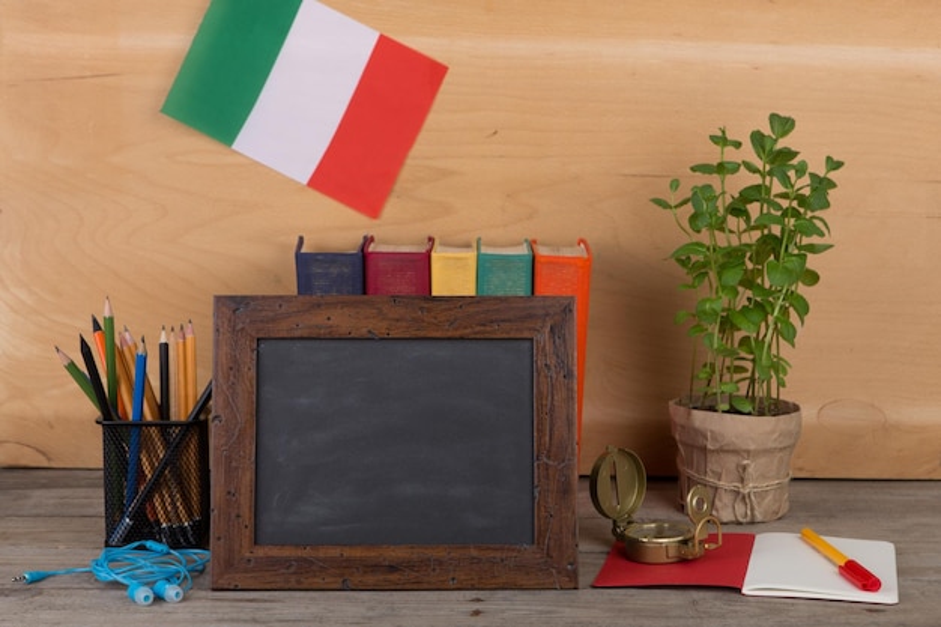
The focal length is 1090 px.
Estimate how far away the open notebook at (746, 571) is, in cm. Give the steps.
Opposite edges: (607, 555), (898, 575)
True size parallel to the image plane ~ 25.2 cm
Size in pixels = sqrt((898 - 607)**2 + (575 - 555)**2) = 292 px
Depth = focal length * true size / size in pixels = 1090 * 25.2 / 292 = 94.1 cm
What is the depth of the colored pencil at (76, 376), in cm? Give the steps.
Opposite edges: (54, 347), (99, 405)
True size parallel to the image plane ~ 7.1 cm
Size in pixels = sqrt((99 - 54)**2 + (405 - 347)**2) = 73 px
Depth = focal length * true size / size in pixels = 1090 * 7.1 / 73 = 106.0 cm
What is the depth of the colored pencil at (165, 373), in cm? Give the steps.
Opposite edges: (163, 326), (163, 420)
True size parallel to the image plane ~ 8.9 cm
Size in pixels = 420 - 326 = 94 px
Depth = focal length * true size / size in pixels = 1090 * 8.9 / 94 = 103.2 cm
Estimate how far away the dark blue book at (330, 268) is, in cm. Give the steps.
Opposite edges: (294, 265), (364, 265)
True size parallel to the image plane ~ 7.5 cm
Size in pixels = 364 - 294 = 70 px
Depth = focal length * true size / size in pixels = 1090 * 7.5 / 70 = 116.8 cm
